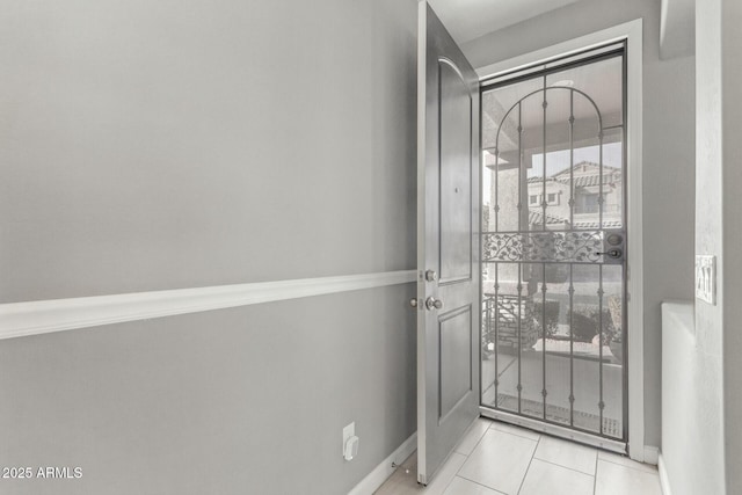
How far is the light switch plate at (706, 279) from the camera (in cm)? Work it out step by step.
Edge pixels: (705, 254), (705, 302)
True size ≈ 9.8 cm
Apparent size = 302 - 254 = 48 px
Focal length ≈ 350 px
Distance from the camera = focal length * true size / apparent size = 350 * 9.8 / 48 = 71.5 cm
